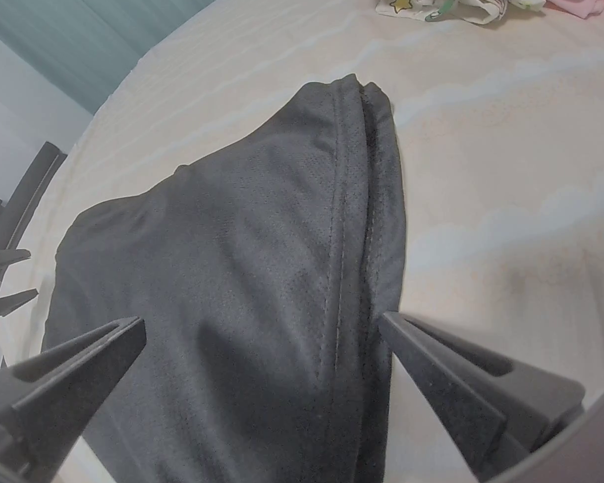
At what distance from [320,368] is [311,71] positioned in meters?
0.212

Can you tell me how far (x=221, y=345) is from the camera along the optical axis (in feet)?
0.367

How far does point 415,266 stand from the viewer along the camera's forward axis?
105 mm

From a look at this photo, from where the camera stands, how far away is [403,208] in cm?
11.4

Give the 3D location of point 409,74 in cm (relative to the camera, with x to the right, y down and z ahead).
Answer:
(7.3, -10.3, 14.0)

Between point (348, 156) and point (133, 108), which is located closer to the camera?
point (348, 156)

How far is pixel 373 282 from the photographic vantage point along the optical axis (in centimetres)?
10.9

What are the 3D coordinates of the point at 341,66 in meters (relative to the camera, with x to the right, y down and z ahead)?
(0.036, -0.135, 0.175)

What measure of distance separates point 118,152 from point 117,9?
158.2 cm

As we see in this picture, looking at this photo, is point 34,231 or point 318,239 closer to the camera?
point 318,239

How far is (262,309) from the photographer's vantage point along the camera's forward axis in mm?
111

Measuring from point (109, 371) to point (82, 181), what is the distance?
544 millimetres

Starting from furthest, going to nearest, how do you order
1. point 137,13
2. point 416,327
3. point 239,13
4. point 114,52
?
point 114,52 > point 137,13 > point 239,13 > point 416,327

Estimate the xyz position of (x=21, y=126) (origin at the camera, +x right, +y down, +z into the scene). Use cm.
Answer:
(-226.7, -84.0, 117.3)

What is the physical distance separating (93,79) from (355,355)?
2.460 m

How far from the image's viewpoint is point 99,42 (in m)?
1.086

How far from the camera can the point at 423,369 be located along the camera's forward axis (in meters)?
0.074

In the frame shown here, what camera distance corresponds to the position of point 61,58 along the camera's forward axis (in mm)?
1106

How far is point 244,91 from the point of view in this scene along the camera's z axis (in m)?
0.229

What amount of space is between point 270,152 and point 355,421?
0.134m

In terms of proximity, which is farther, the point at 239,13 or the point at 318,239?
the point at 239,13

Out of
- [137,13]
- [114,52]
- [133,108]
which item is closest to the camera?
[133,108]

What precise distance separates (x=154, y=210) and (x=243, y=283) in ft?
0.326
